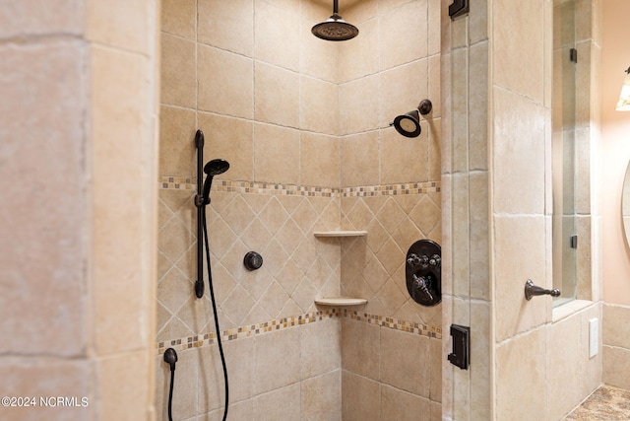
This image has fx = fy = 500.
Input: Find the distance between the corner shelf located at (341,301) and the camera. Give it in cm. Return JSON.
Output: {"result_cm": 213.6}
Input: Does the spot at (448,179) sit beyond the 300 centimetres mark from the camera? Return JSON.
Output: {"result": false}
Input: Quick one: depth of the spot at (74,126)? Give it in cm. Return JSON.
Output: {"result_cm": 66.4}
